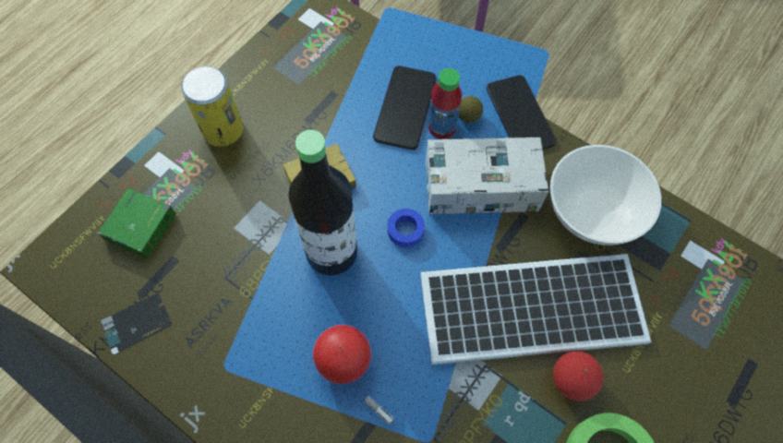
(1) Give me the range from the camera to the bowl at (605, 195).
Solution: 99 centimetres.
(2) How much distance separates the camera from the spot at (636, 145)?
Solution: 192 centimetres.
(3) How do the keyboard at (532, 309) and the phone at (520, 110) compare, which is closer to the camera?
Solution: The keyboard.
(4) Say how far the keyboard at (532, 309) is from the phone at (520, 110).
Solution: 34 centimetres.
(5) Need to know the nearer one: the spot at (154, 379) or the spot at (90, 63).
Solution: The spot at (154, 379).
